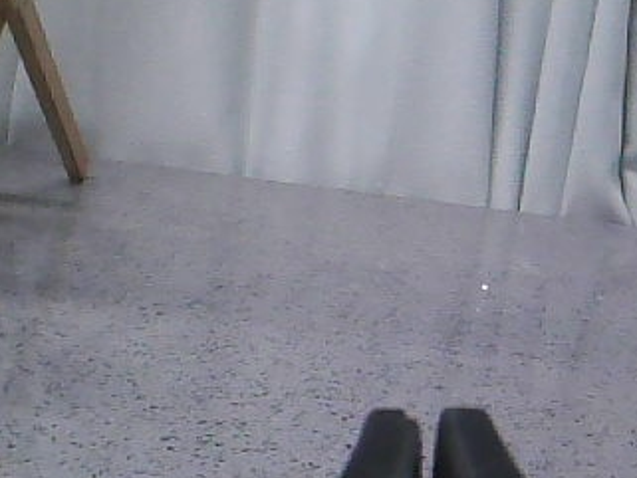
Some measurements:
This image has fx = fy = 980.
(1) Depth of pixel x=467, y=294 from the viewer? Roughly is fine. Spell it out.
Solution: Fifty-seven centimetres
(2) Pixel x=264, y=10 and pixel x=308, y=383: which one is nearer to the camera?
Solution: Pixel x=308, y=383
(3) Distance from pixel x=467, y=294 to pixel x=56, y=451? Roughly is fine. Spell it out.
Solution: Twenty-seven centimetres
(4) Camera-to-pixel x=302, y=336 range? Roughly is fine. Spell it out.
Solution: Forty-nine centimetres
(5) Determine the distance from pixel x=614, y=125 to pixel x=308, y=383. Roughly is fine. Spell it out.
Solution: Forty-two centimetres
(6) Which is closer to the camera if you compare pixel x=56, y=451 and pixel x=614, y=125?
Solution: Pixel x=56, y=451
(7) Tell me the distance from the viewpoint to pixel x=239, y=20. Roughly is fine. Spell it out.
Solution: Seventy-six centimetres
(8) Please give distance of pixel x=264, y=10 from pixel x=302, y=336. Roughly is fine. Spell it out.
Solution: Thirty-six centimetres
